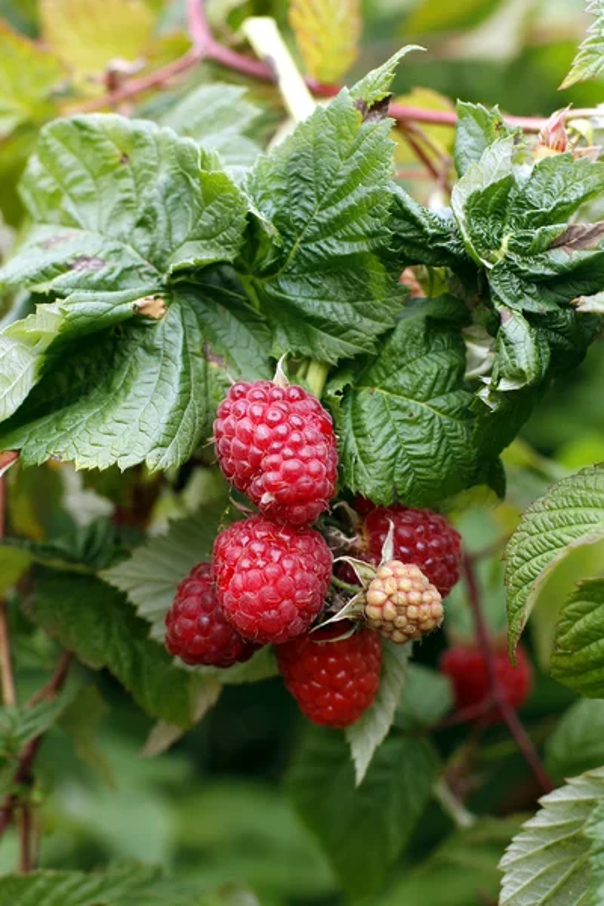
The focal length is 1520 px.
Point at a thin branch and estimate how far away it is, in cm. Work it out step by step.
Position in the image: (497, 686)
Opposite edges: (464, 559), (545, 791)
Size in the image = sqrt((545 - 464)^2 + (791 - 559)^2) = 246 px
Physical size: about 5.8 cm
Depth = focal length * physical size / size in the image = 1520 * 5.8 / 246 = 35.8 cm
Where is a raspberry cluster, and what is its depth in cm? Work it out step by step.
Position in the image: (299, 562)
Opposite edges: (248, 384), (351, 722)
Size in the image = sqrt((351 - 248)^2 + (722 - 384)^2) = 353 px
Physical size: about 5.5 cm
Depth = focal length * physical size / size in the image = 1520 * 5.5 / 353 = 23.7 cm
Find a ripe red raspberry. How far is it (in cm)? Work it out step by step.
Position in the image: (278, 449)
Opposite edges: (240, 384), (316, 517)
Size in the image = sqrt((316 - 240)^2 + (517 - 384)^2) = 153 px
Physical size: about 2.4 cm
Depth = focal length * physical size / size in the image = 1520 * 2.4 / 153 = 23.8 cm
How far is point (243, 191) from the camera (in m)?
0.254
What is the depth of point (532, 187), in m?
0.244
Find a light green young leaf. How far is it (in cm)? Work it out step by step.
Position in the image: (326, 231)
Opposite edges: (317, 358), (345, 89)
Size in the image = sqrt((345 - 317)^2 + (358 - 89)^2) = 270 px
Physical size: about 4.5 cm
Depth = focal length * physical size / size in the image = 1520 * 4.5 / 270 = 25.3 cm
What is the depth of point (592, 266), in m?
0.242
